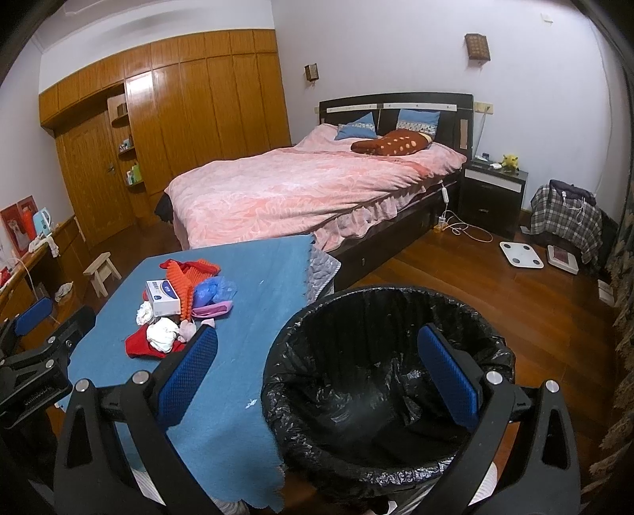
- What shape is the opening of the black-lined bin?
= Round
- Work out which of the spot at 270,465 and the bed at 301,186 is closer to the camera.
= spot at 270,465
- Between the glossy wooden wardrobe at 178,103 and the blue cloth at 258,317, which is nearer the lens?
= blue cloth
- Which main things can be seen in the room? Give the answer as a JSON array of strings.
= ["bed", "pillows", "wooden wardrobe", "nightstand", "bin with black liner", "blue cloth-covered surface", "pile of small cloths", "small box", "wooden stool", "wall lamps", "white scale", "plaid cloth", "yellow toy", "curtain"]
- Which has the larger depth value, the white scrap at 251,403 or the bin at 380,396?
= bin
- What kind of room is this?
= A bedroom
